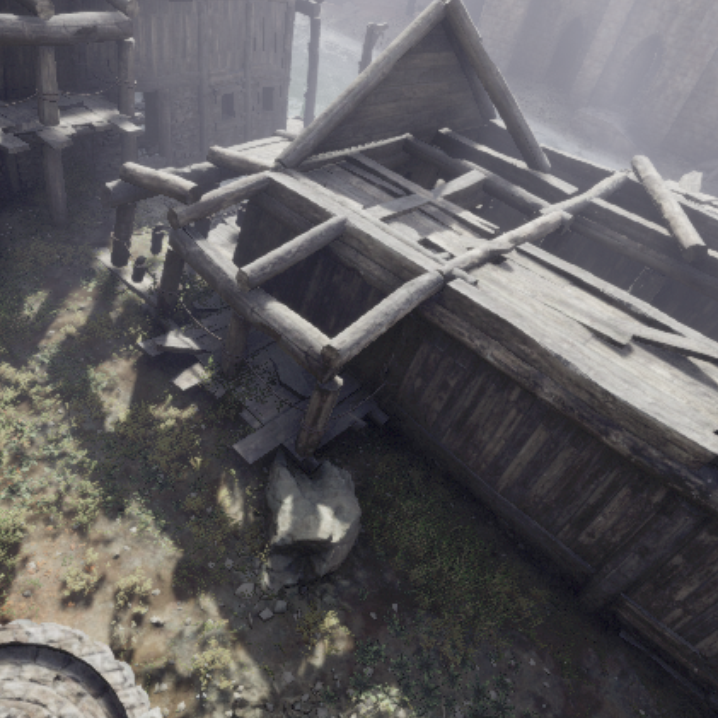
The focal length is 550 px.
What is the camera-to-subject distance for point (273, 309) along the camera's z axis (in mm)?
9178

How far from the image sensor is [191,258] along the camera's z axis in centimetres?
1004

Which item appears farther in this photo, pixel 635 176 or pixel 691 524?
pixel 635 176

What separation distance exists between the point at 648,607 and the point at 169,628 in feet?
23.7

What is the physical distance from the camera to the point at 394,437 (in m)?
11.3

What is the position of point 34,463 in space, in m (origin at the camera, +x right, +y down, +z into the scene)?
(-5.56, 1.78, 8.74)

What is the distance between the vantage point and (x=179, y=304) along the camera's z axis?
1166cm

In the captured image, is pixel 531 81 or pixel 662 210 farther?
pixel 531 81

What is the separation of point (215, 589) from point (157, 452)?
2749 millimetres

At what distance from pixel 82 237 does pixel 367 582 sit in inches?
427

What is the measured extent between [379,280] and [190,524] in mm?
5352

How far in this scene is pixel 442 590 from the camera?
27.4 feet

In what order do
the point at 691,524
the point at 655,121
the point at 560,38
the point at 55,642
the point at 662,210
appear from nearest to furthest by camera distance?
the point at 55,642 < the point at 691,524 < the point at 662,210 < the point at 655,121 < the point at 560,38

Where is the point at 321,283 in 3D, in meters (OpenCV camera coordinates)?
(-0.83, -1.54, 11.12)

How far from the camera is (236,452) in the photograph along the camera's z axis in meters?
9.75

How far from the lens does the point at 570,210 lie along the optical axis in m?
13.1

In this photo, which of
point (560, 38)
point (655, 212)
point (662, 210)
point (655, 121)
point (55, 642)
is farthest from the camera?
point (560, 38)

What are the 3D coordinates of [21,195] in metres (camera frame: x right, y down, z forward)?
(-9.27, -4.48, 13.79)

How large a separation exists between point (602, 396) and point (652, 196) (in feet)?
27.2

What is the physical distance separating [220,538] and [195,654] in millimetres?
1692

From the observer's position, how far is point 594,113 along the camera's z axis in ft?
109

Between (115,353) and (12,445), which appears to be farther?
(115,353)

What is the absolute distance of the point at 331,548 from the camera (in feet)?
27.8
